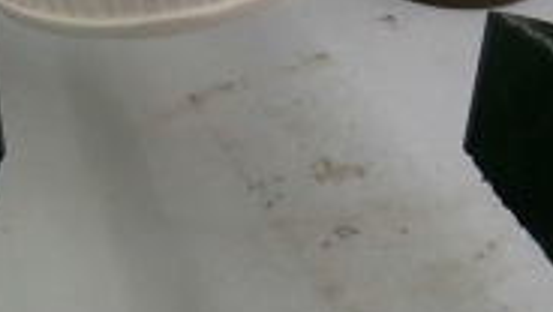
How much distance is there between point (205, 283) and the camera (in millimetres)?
234

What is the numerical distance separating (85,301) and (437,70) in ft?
0.638

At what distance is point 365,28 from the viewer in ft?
1.134

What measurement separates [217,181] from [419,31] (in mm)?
145

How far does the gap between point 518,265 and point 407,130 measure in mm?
73

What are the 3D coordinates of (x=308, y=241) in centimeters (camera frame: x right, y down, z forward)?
(1.1, 3.1, 24.9)

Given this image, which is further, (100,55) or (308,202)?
(100,55)

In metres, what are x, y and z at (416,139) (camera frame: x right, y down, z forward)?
(0.058, -0.008, 0.288)

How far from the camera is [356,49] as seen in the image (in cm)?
33.3

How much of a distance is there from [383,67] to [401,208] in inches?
3.46

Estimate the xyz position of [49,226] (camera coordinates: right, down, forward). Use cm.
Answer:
(-8.8, 2.8, 24.9)

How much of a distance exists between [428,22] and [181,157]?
6.18 inches

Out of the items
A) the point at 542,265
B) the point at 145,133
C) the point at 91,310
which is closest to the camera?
the point at 91,310

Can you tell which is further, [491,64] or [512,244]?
[512,244]

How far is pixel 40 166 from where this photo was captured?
10.68 inches

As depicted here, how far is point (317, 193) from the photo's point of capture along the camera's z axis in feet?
0.870

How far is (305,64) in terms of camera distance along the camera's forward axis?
323mm

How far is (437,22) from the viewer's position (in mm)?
351

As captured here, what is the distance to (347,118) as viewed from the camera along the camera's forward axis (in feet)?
0.974

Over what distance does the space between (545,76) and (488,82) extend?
1.5 cm

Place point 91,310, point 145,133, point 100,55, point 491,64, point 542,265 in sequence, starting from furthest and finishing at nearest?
point 100,55 > point 145,133 > point 542,265 > point 91,310 > point 491,64

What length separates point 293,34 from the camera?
1.117 feet

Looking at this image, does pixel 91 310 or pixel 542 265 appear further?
pixel 542 265
